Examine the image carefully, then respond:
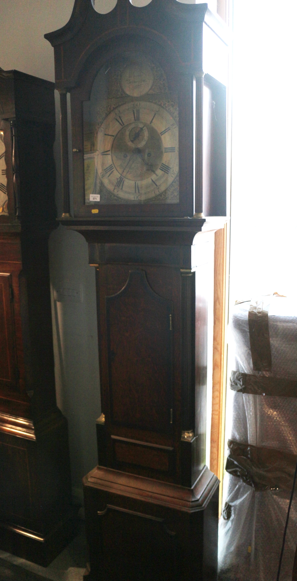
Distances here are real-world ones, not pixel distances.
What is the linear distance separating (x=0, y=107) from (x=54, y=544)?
5.94 ft

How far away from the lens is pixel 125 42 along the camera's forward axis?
1.31m

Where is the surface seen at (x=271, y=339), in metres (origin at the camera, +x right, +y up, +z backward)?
(0.40, -0.16, -1.47)

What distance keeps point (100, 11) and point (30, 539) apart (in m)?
2.16

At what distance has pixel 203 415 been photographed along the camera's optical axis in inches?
61.0

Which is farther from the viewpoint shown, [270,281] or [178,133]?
[270,281]

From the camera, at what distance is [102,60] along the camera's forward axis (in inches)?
53.2

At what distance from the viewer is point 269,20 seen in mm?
1583

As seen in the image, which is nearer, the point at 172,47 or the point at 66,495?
the point at 172,47

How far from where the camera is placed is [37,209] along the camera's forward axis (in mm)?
1803

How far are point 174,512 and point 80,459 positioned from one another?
812mm

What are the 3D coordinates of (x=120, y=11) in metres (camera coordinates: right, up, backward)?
(-0.08, 0.80, -1.28)

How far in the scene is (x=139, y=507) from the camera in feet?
4.92

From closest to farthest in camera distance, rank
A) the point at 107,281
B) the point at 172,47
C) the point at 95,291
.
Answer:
the point at 172,47 → the point at 107,281 → the point at 95,291

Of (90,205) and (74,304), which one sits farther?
(74,304)

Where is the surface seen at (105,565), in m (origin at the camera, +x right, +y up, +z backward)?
(-0.15, -0.99, -1.62)

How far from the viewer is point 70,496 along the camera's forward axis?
2.09 meters

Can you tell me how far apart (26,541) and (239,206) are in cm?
167

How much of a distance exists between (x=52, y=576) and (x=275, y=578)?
2.98ft

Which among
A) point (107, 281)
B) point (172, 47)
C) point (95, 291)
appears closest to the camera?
point (172, 47)

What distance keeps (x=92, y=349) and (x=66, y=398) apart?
0.31 metres

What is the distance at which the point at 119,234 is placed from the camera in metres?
1.42

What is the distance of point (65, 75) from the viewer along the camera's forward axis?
4.57 feet
